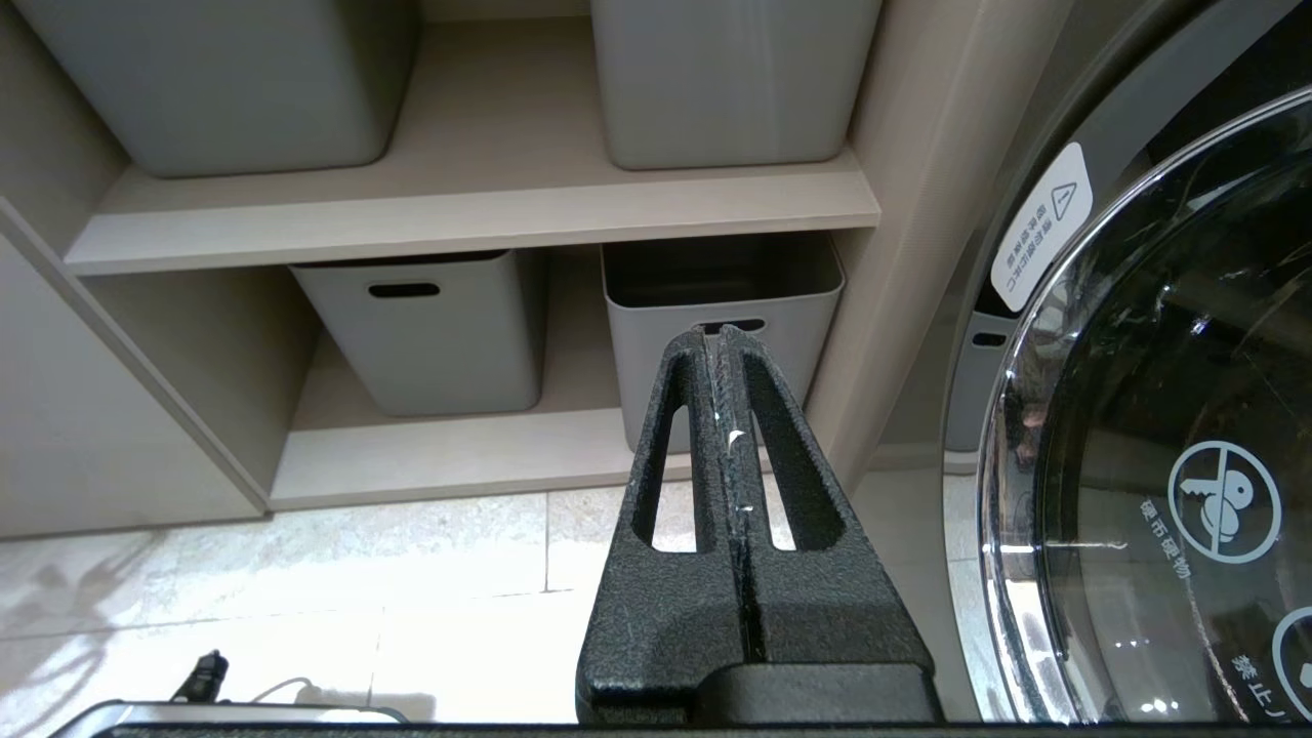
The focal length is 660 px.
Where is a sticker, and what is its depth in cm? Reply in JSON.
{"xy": [1054, 211], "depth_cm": 34.0}
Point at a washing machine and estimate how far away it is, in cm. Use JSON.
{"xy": [1128, 418], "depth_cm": 37.1}
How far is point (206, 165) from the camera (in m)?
0.606
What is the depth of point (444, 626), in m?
0.789
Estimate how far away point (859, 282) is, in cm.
63.8
